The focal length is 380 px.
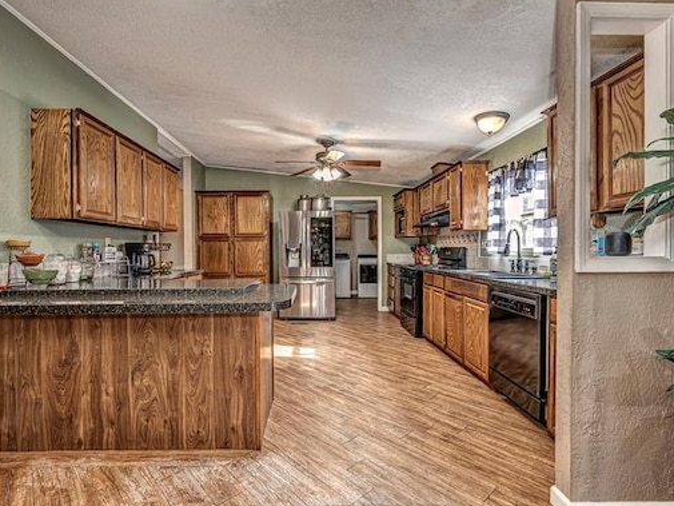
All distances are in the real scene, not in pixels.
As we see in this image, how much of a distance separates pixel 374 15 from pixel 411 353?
3.21 m

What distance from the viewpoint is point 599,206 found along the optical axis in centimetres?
238

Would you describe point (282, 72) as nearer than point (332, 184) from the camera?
Yes

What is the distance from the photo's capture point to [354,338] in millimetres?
4853

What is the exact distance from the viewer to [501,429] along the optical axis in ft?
8.07

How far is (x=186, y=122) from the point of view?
4.21m

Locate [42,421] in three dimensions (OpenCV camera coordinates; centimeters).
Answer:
(-162, 92, 200)

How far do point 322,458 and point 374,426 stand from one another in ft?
1.62

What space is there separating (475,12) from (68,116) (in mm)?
2608

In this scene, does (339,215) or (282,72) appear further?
(339,215)

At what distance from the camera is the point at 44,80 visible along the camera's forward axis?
257cm

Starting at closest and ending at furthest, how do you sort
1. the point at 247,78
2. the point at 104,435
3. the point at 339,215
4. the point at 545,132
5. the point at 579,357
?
the point at 579,357, the point at 104,435, the point at 247,78, the point at 545,132, the point at 339,215

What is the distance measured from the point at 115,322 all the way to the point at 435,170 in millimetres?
4533

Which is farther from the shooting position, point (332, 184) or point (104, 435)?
point (332, 184)

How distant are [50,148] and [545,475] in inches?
137

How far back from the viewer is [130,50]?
8.70 feet

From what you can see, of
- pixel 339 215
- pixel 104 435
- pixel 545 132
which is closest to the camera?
pixel 104 435

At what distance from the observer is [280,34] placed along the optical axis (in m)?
2.38

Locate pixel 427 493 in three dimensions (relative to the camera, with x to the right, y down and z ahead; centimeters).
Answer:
(41, 111, 181)

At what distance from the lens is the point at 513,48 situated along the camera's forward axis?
2499 millimetres

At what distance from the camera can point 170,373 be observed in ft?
6.72

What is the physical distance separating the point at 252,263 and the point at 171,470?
416 cm

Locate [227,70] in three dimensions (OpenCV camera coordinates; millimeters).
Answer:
(-846, -1401, 2874)
